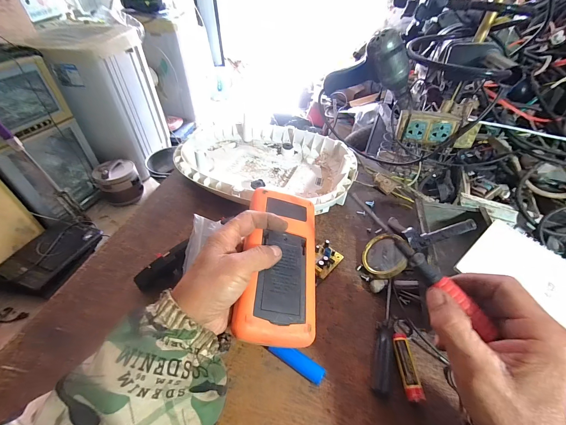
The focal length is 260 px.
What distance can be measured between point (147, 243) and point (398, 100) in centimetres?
53.1

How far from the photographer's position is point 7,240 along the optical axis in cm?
109.3

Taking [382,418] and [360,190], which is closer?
[382,418]

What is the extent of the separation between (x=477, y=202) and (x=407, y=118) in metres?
0.197

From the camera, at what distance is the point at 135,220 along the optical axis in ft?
1.381

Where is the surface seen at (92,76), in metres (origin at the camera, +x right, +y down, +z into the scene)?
(-0.952, -0.680, 1.291)

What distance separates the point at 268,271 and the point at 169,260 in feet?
0.419

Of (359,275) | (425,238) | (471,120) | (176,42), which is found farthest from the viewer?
(176,42)

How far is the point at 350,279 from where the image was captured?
380 mm

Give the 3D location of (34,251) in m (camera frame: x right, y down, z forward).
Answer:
(-1.075, 0.171, 1.119)

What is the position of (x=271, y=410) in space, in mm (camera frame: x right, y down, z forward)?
(-12, 203, 265)

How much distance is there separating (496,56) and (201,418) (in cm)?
59.4

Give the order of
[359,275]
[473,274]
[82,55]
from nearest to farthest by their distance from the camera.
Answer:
1. [473,274]
2. [359,275]
3. [82,55]

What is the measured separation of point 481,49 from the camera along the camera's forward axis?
0.423 metres

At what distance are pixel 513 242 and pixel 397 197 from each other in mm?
194

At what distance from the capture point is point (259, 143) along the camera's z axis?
60.0 centimetres

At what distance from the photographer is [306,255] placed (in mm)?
305

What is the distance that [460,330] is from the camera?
186 mm

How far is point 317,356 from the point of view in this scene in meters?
0.304

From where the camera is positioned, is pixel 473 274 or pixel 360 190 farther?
pixel 360 190

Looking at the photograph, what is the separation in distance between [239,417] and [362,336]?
0.542ft

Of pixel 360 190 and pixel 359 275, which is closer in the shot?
pixel 359 275

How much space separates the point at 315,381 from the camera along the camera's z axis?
278 millimetres
